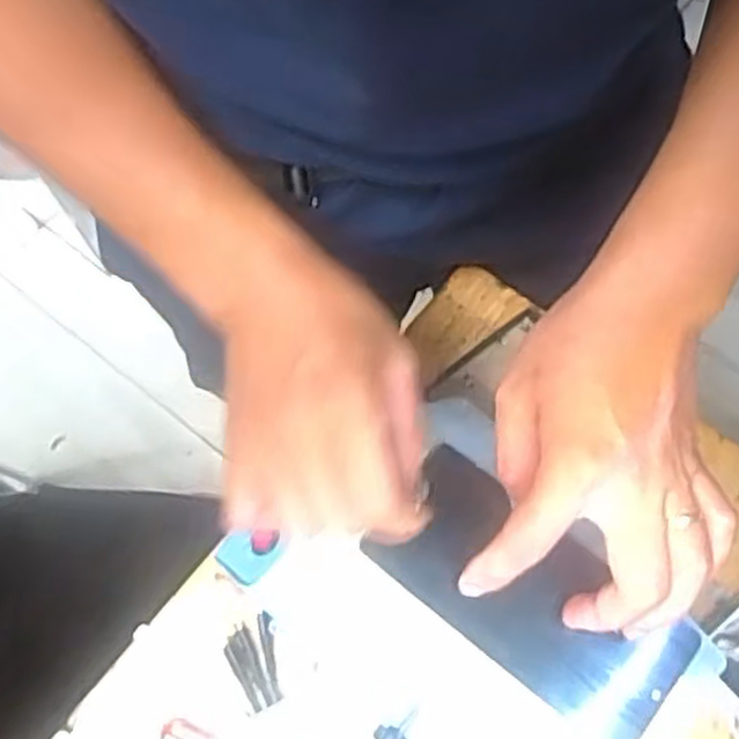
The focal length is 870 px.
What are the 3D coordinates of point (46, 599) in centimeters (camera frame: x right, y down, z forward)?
(-24.5, 17.4, 67.5)

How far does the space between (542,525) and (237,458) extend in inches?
5.45

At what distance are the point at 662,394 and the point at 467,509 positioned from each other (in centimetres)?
10.9

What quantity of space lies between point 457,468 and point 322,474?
0.089 m

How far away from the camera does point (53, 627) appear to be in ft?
2.177

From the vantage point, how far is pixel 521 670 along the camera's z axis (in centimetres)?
40.5

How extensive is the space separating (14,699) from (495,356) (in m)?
0.415

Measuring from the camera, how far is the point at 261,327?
389mm

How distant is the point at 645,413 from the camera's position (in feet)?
1.212

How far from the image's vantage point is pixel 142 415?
1.361 meters

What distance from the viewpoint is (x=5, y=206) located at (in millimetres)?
1470

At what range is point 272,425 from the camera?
382 millimetres

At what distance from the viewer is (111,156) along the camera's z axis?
0.385 meters

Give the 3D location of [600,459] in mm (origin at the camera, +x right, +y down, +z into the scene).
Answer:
(96, 37, 359)

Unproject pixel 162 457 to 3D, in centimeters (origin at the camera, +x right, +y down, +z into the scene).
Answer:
(-31.3, 13.1, 133.7)

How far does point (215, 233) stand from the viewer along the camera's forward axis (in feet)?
1.286
